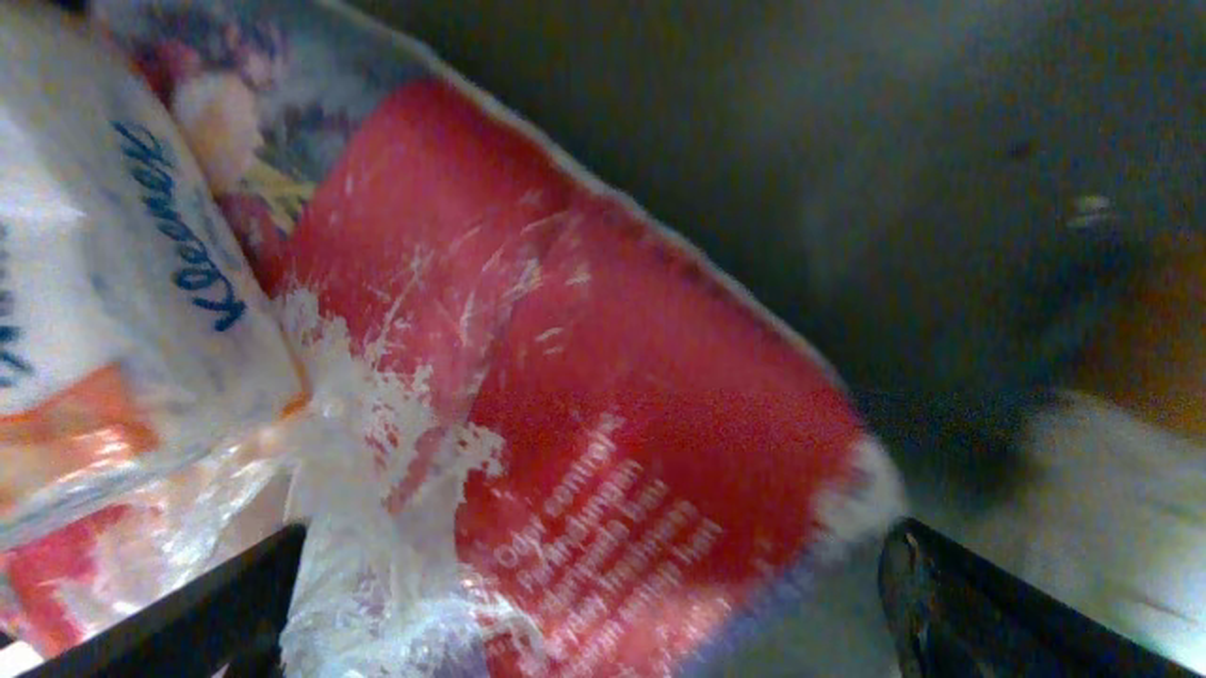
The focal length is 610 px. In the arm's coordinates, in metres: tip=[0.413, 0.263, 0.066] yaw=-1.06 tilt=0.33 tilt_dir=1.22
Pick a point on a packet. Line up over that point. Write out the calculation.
Packet: at (147, 368)
Where the gripper would land: (598, 556)
Offset right in the picture ≈ -0.041 m
Offset up in the picture ≈ 0.037 m
Picture right, in the arm's axes = (cos(yaw), sin(yaw)) = (cos(-1.06), sin(-1.06)) = (0.489, -0.872)
Picture up, in the arm's axes = (-sin(yaw), cos(yaw)) = (0.872, 0.489)
Move = offset right · picture right + offset up · picture up = -0.041 · (0.489, -0.872) + 0.037 · (0.872, 0.489) = (0.012, 0.054) m
Goal = tip + move = (0.413, 0.263) + (0.012, 0.054) = (0.425, 0.317) m
Distance to move = √(0.012² + 0.054²) = 0.055 m
Already lined up (within 0.02 m)? 0.055 ≥ 0.02, so no
